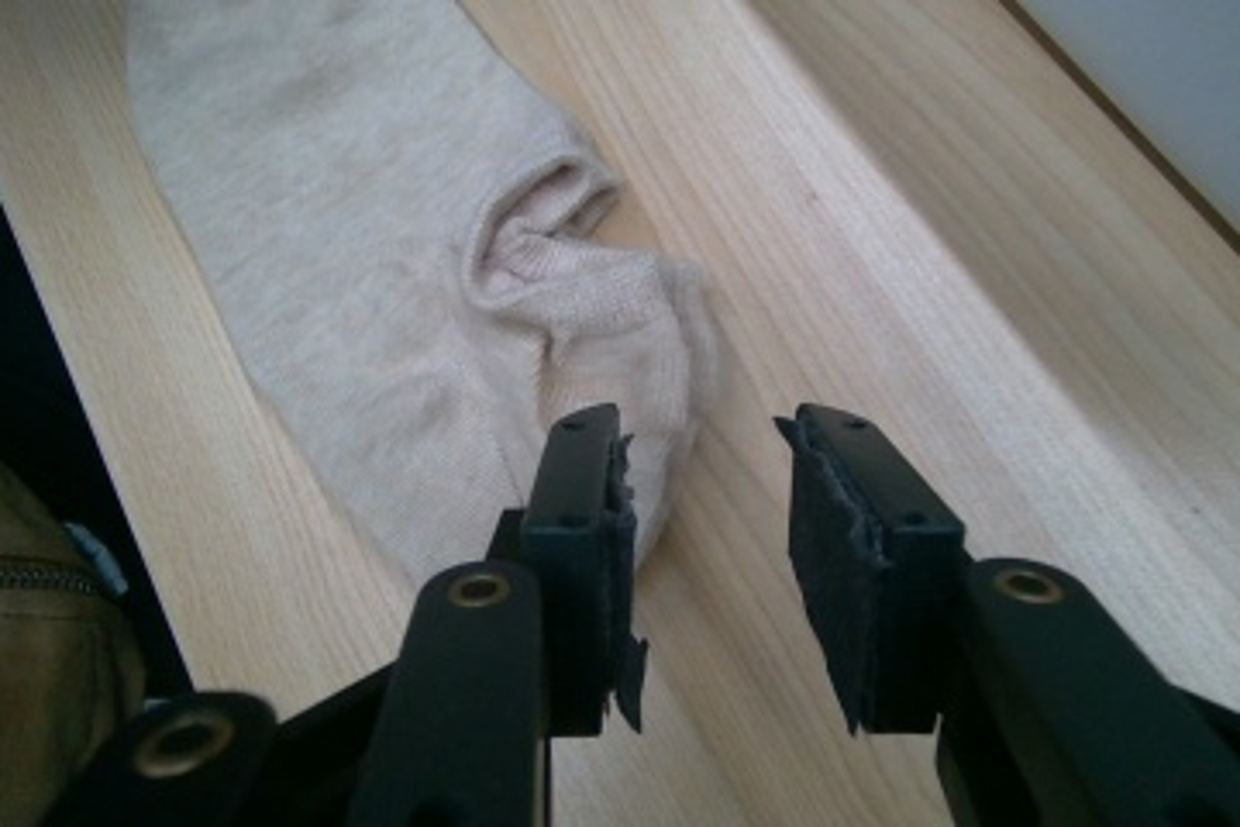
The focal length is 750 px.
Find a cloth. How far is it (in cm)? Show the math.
Position in the image: (387, 187)
Edge pixels: (254, 384), (575, 123)
Apparent span = √((575 − 254)² + (384 − 123)²) = 414 px
True span ≈ 9.1 cm
Distance = focal length × true span ÷ apparent span = 750 × 9.1 ÷ 414 = 16.5 cm
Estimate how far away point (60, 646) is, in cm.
20.4
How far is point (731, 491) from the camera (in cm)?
14.6
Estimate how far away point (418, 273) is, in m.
0.16
